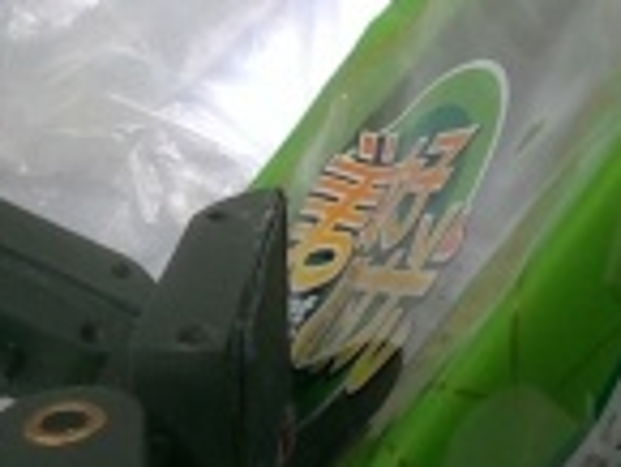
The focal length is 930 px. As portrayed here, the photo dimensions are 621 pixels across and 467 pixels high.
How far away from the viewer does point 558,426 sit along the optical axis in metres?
0.07

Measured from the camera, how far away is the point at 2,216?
142 mm

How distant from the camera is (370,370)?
85 mm

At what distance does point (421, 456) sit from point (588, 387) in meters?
0.01

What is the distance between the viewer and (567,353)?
68 mm

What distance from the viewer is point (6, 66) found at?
20.5cm

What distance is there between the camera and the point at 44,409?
7.4cm

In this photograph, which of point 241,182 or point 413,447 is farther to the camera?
point 241,182

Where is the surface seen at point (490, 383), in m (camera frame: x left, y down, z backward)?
(-0.014, 0.011, -0.069)

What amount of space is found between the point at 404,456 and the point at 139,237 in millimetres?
119

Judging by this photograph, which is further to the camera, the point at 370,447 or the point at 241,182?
the point at 241,182

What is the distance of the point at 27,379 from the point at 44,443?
0.246 feet

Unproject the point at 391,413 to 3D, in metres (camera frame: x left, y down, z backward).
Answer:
(-0.007, 0.015, -0.075)

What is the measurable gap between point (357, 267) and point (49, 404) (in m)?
0.04

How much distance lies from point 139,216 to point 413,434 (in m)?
0.12

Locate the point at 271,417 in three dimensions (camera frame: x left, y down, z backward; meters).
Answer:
(0.003, 0.016, -0.083)

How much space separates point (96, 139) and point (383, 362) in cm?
12.5

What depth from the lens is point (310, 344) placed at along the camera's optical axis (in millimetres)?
96

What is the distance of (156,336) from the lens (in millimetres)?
74

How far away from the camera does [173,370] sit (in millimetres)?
72
